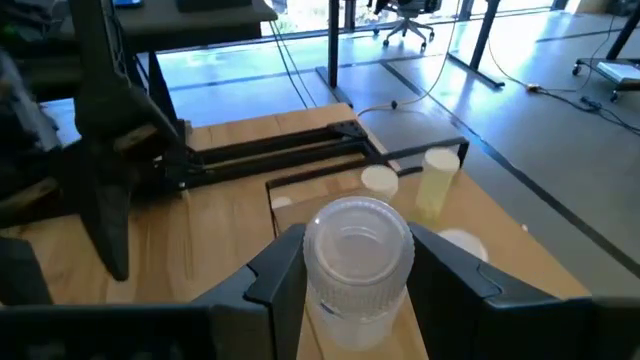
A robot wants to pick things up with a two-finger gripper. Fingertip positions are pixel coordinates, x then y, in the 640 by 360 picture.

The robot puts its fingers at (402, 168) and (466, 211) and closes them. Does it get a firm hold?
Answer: Yes

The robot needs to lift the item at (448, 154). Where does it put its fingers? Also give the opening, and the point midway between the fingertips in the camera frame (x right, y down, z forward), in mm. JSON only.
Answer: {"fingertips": [[405, 179], [462, 196]], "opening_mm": 47, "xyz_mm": [88, 6, 267]}

